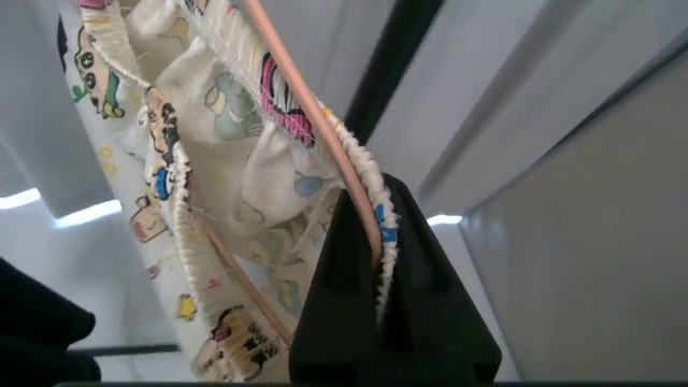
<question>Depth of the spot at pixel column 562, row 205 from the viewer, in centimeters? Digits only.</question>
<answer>112.9</answer>
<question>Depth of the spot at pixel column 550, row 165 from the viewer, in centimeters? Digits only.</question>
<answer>116.5</answer>
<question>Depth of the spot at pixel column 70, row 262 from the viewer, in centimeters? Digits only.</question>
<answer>96.2</answer>
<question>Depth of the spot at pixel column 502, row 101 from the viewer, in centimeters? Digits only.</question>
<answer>88.9</answer>
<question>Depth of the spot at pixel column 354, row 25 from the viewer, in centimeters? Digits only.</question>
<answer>66.5</answer>
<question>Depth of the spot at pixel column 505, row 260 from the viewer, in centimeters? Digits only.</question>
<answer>132.7</answer>
